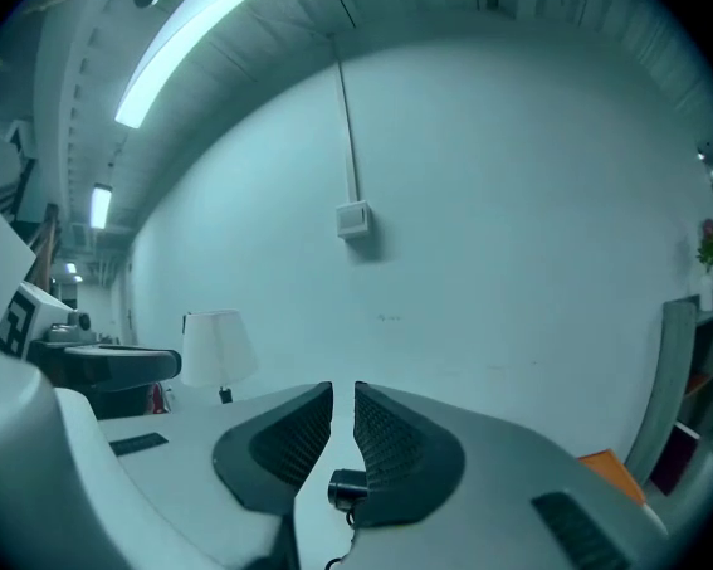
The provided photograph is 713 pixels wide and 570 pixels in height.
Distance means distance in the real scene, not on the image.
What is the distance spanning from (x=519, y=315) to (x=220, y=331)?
71.5 cm

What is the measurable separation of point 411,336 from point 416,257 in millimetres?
203

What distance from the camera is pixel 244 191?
28.29 inches

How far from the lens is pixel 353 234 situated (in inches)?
19.64

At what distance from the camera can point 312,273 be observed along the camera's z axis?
0.579 m

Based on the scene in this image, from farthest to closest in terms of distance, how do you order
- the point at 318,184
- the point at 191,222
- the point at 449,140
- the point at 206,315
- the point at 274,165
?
the point at 191,222 > the point at 274,165 > the point at 318,184 > the point at 449,140 > the point at 206,315

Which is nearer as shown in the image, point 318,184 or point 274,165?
point 318,184

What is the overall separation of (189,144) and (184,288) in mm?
1316

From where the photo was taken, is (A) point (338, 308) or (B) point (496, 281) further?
(A) point (338, 308)

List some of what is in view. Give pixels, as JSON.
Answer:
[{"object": "hair dryer", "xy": [348, 491]}]

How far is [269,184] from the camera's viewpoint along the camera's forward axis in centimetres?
66.2

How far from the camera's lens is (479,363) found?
41.2cm

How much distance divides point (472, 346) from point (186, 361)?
2.295 ft

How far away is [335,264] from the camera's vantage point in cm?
55.3

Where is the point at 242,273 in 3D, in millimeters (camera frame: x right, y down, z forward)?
(-468, -47, 703)

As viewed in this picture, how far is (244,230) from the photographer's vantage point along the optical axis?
27.76 inches

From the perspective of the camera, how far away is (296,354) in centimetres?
59.7

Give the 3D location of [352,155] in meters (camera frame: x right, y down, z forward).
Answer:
(-0.008, -0.409, 0.534)
